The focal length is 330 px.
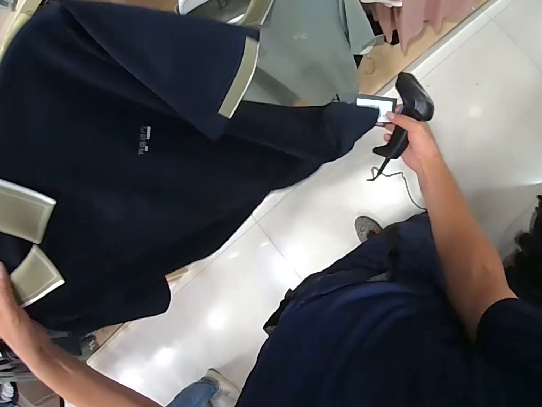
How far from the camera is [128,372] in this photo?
240.5cm

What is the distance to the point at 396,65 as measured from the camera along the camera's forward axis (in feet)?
4.18

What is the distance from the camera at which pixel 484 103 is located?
1222 mm

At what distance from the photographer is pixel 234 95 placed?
31.3 cm

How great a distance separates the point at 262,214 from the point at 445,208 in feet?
4.06

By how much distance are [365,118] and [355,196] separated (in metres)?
0.93

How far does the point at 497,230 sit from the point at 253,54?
4.738 feet

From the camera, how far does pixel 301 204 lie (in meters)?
1.60

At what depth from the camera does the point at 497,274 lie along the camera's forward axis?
34.5 cm

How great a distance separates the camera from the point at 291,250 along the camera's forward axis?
1.80 m

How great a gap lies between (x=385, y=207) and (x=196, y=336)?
1503 millimetres

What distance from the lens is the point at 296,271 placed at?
1.91 meters

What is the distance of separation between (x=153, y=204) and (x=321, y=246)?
132.5 cm

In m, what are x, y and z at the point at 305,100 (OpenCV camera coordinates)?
(0.119, -0.365, 1.115)

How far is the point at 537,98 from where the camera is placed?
113.6 centimetres

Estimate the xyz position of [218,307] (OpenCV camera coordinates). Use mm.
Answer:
(-350, 658, 1986)

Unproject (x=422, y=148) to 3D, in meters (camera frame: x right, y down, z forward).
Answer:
(0.268, -0.097, 0.528)
